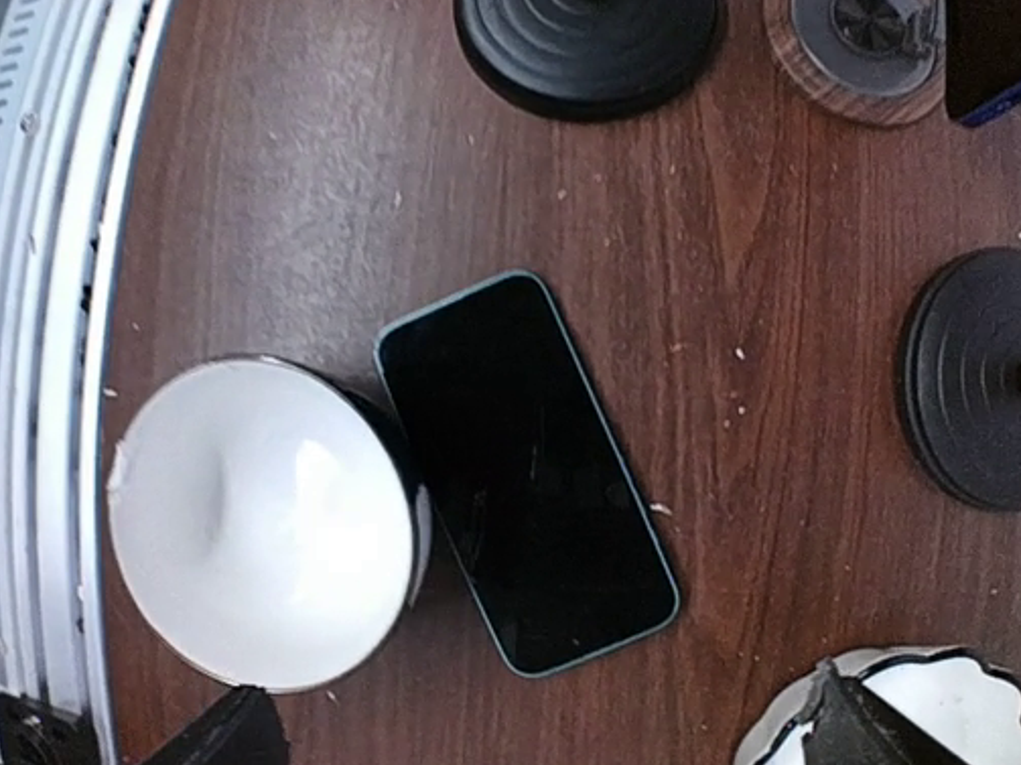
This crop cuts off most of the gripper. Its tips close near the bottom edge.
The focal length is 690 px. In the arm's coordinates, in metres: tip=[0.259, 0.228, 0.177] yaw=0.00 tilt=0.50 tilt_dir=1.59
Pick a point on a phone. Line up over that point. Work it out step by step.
Phone: at (538, 506)
Where the gripper would land: (549, 545)
Offset right in the picture ≈ -0.004 m
Offset up in the picture ≈ 0.015 m
Picture right, in the arm's axes = (cos(yaw), sin(yaw)) = (cos(0.00), sin(0.00)) = (1.000, 0.000)
Picture up, in the arm's axes = (-sin(yaw), cos(yaw)) = (0.000, 1.000)
Move = offset right × picture right + offset up × picture up = -0.004 × (1.000, 0.000) + 0.015 × (0.000, 1.000) = (-0.004, 0.015) m
Goal = tip + move = (0.259, 0.228) + (-0.004, 0.015) = (0.255, 0.243) m
Length of the move = √((-0.004)² + 0.015²) = 0.016 m
Lined up before moving (within 0.02 m)? 0.016 < 0.02, so yes
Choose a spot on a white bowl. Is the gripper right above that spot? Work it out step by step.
White bowl: at (268, 526)
Where the gripper would land: (549, 545)
Offset right in the picture ≈ -0.090 m
Offset up in the picture ≈ 0.012 m
Picture right, in the arm's axes = (cos(yaw), sin(yaw)) = (cos(0.00), sin(0.00)) = (1.000, 0.000)
Picture up, in the arm's axes = (-sin(yaw), cos(yaw)) = (0.000, 1.000)
Move = offset right × picture right + offset up × picture up = -0.090 × (1.000, 0.000) + 0.012 × (0.000, 1.000) = (-0.090, 0.012) m
Goal = tip + move = (0.259, 0.228) + (-0.090, 0.012) = (0.169, 0.240) m
Length of the move = √((-0.090)² + 0.012²) = 0.091 m
Lined up (within 0.02 m)? 0.091 ≥ 0.02, so no
